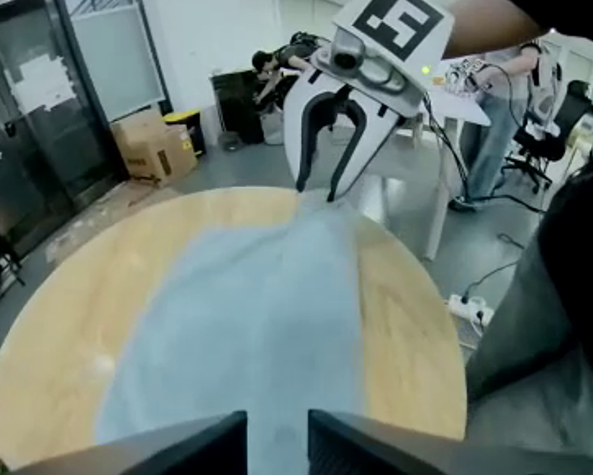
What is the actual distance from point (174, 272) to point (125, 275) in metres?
0.08

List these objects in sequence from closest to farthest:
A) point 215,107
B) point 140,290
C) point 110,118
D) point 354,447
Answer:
point 354,447 → point 140,290 → point 110,118 → point 215,107

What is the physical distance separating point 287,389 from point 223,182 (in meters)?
2.17

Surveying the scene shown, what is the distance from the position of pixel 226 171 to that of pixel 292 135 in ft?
7.46

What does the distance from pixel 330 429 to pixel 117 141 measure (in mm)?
3040

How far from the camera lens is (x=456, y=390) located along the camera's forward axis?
0.15 meters

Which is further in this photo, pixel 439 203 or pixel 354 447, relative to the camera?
pixel 439 203

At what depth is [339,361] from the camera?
185 mm

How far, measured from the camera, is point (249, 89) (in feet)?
8.54

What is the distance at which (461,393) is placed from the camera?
0.15 metres

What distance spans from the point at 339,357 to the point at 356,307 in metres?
0.06

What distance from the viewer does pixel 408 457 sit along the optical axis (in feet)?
0.15

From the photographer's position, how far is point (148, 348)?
0.649ft

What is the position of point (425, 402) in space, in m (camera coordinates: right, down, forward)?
(0.103, 0.121, 0.152)

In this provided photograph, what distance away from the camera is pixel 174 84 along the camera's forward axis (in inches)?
104.03

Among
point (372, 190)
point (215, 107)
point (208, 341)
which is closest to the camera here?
point (208, 341)

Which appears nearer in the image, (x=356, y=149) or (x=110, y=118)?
(x=356, y=149)

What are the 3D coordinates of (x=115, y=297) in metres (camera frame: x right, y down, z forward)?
(-0.229, 0.067, 0.258)

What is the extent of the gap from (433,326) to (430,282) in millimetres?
56

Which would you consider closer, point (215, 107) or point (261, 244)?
point (261, 244)

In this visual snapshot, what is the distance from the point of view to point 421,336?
0.649ft

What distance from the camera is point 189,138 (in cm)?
234.2

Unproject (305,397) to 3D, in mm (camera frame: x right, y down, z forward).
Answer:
(9, 119, 161)
